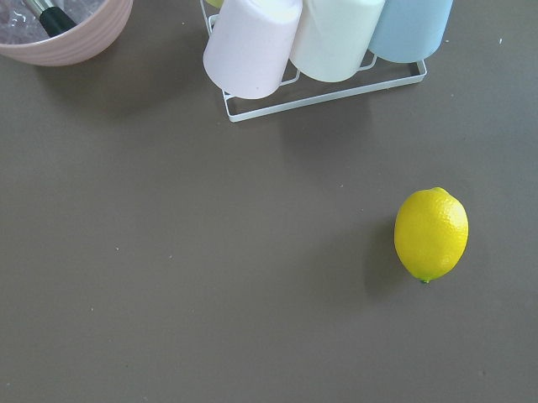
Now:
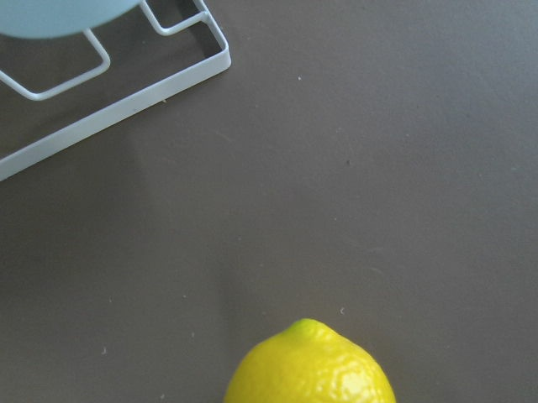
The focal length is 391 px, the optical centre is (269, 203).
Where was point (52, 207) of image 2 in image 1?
[329, 122]
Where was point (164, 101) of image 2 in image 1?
[387, 88]
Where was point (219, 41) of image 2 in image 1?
[420, 68]
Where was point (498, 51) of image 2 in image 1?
out of view
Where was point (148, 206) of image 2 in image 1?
[371, 133]
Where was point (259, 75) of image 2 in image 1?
[434, 89]
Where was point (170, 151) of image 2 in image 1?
[385, 112]
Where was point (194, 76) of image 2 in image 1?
[405, 81]
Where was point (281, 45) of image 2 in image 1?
[447, 77]
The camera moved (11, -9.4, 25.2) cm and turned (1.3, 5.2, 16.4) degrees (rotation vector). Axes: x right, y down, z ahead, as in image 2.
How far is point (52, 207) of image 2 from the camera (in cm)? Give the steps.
In image 1: (329, 122)
Lens distortion: small
Corrected for the turn = (329, 122) rotated by (-1.3, -5.2, -16.4) degrees = (270, 123)
Disparity in x = 270 - 52 = 218 px
Pixels from centre = 270 - 269 = 1 px
Depth = (focal length * move right - pixels from centre * move ahead) / disparity = (391 * 11 - 1 * 25.2) / 218 = (4301 - 25.2) / 218 = 4275.8 / 218 = 19.6 cm
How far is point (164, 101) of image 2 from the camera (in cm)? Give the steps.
In image 1: (387, 88)
Lens distortion: small
Corrected for the turn = (387, 88) rotated by (-1.3, -5.2, -16.4) degrees = (314, 77)
Disparity in x = 314 - 164 = 150 px
Pixels from centre = 314 - 269 = 45 px
Depth = (focal length * move right - pixels from centre * move ahead) / disparity = (391 * 11 - 45 * 25.2) / 150 = (4301 - 1134) / 150 = 3167 / 150 = 21.1 cm
